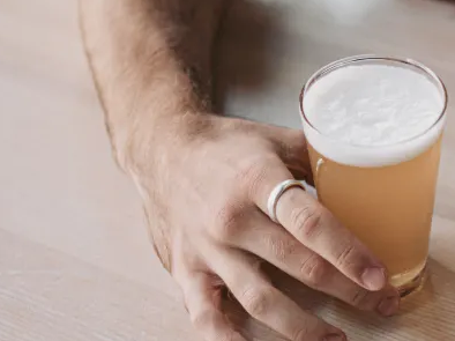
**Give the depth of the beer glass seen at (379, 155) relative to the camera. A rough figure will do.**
Its depth is about 75 centimetres.

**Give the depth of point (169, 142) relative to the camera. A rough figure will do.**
Its depth is about 86 centimetres.

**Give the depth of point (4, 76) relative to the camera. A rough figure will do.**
Its depth is about 96 centimetres.

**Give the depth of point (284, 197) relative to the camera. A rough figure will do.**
Its depth is about 79 centimetres.

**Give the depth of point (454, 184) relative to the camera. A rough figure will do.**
Its depth is about 88 centimetres.

